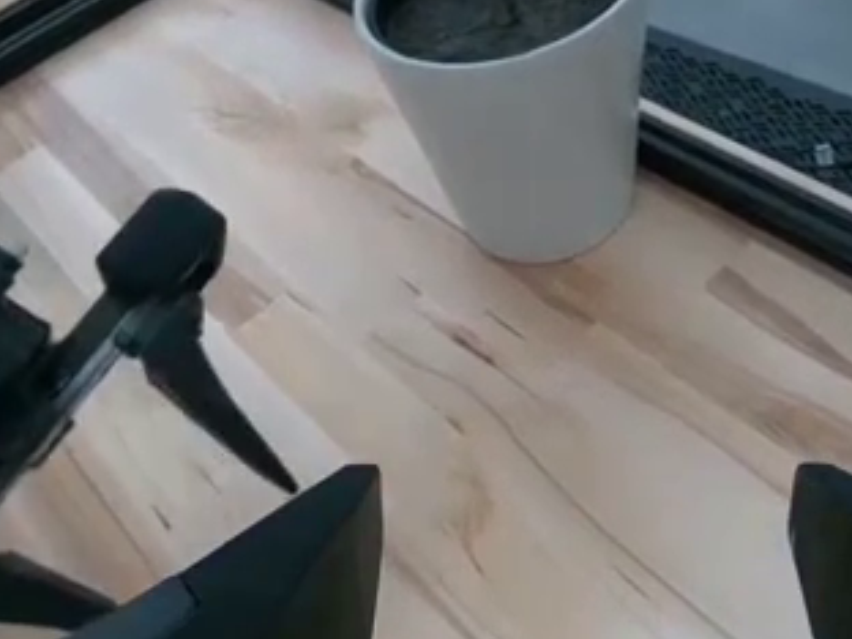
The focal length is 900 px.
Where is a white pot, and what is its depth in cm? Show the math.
Location: (520, 118)
Edges: (383, 79), (640, 79)
Apparent span = 640 - 383 = 257 px
True span ≈ 11.4 cm
Depth = focal length · true span / apparent span = 900 · 11.4 / 257 = 39.9 cm
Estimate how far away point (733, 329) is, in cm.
42.3
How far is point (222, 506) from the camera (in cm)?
41.6
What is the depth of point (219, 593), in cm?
7.3
